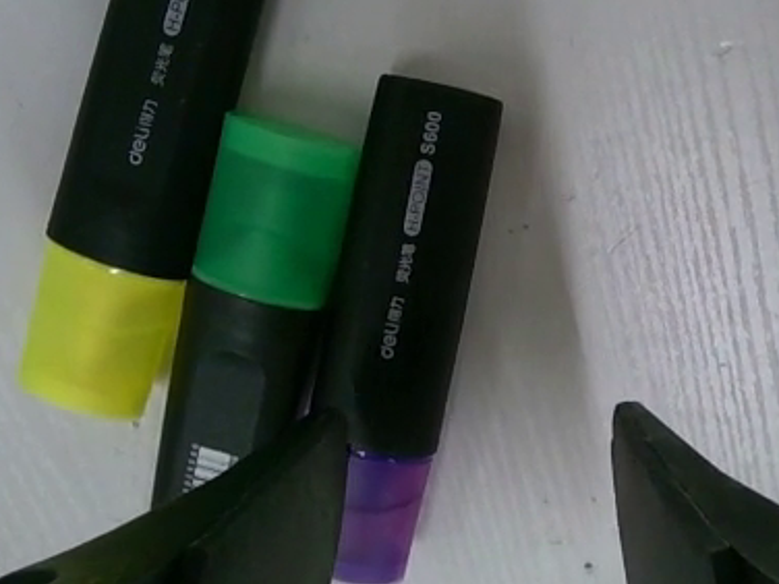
* **breadth of the green cap:** 0.025 m
* **the green cap camera depth:** 0.148 m
